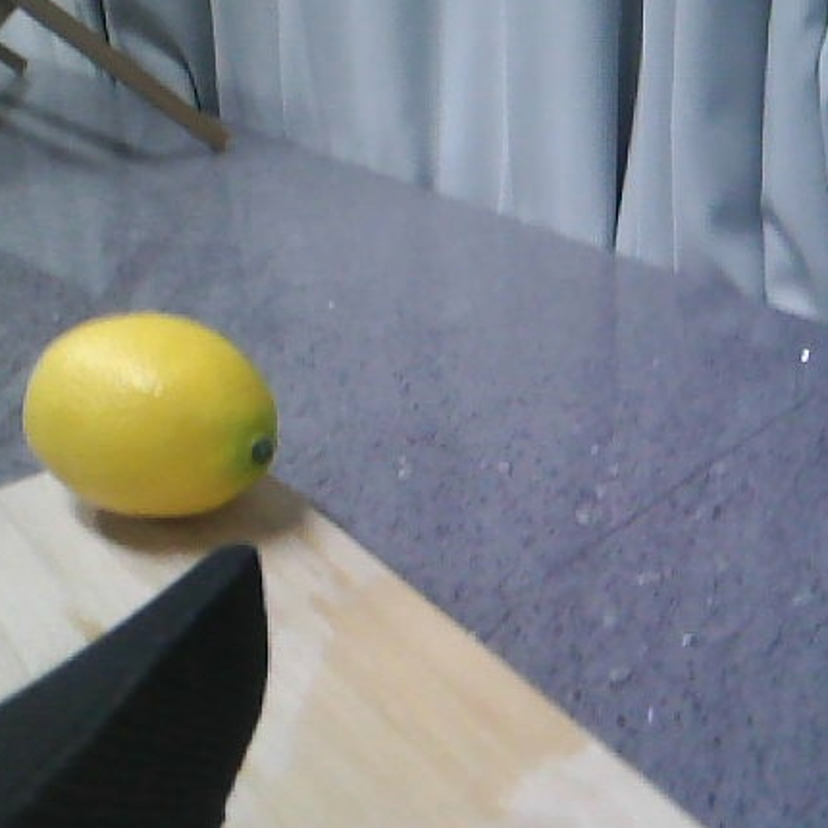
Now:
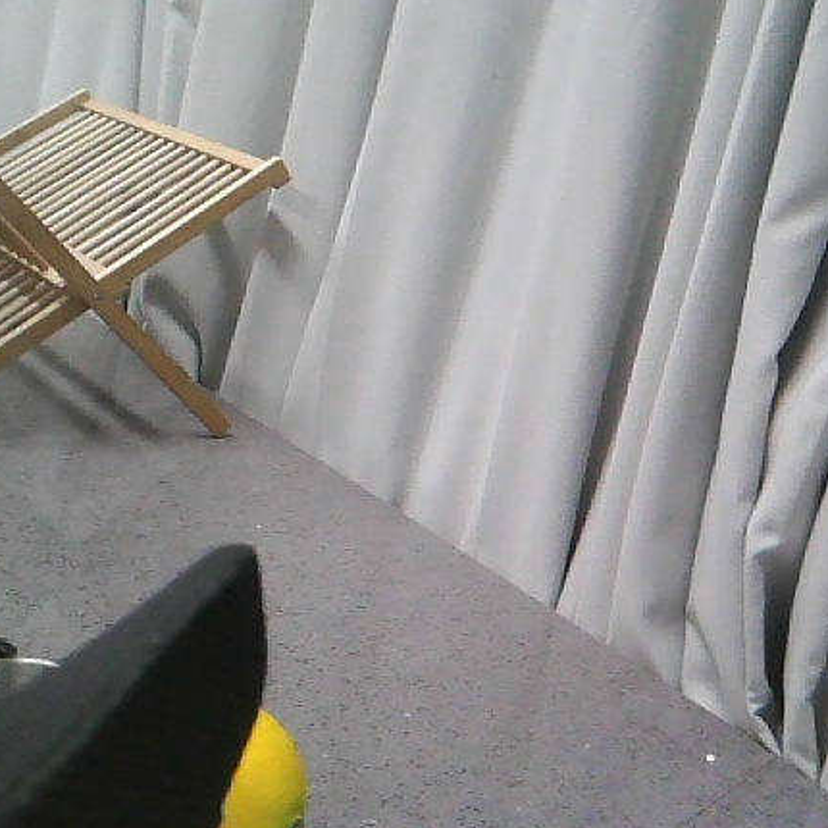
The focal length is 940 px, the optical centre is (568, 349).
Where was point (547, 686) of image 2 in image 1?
[606, 316]
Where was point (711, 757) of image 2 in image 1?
[806, 355]
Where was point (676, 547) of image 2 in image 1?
[737, 135]
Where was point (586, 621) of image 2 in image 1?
[648, 251]
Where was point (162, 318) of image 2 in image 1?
[139, 43]
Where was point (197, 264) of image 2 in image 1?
out of view
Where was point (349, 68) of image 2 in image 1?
out of view
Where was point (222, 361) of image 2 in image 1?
[213, 77]
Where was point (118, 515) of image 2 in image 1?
[105, 228]
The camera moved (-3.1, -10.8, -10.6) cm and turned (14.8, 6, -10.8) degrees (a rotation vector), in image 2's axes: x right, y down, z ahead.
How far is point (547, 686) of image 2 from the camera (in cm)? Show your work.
Same point in image 1: (606, 316)
Lens distortion: small
Without the rotation = (606, 316) rotated by (-14.8, -6, 10.8) degrees = (489, 560)
Disparity in y = 560 - 686 = -126 px
Pixels from centre = 560 - 349 = 211 px
Depth = (focal length · move down - pixels from centre · move ahead) / disparity = (940 · (-10.8) - 211 · (-10.6)) / (-126) = (-10152 - (-2236.6)) / (-126) = -7915.4 / (-126) = 62.8 cm
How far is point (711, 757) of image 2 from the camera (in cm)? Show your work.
Same point in image 1: (806, 355)
Lens distortion: small
Without the rotation = (806, 355) rotated by (-14.8, -6, 10.8) degrees = (683, 637)
Disparity in y = 637 - 757 = -120 px
Pixels from centre = 637 - 349 = 288 px
Depth = (focal length · move down - pixels from centre · move ahead) / disparity = (940 · (-10.8) - 288 · (-10.6)) / (-120) = (-10152 - (-3052.8)) / (-120) = -7099.2 / (-120) = 59.2 cm
